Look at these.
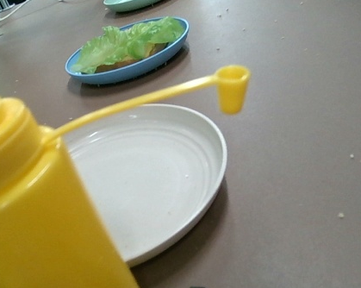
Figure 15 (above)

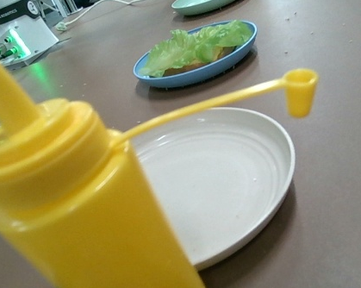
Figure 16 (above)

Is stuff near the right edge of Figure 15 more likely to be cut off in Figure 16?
Yes.
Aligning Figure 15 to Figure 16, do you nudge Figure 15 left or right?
Right.
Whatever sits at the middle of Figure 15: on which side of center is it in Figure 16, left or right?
Right.
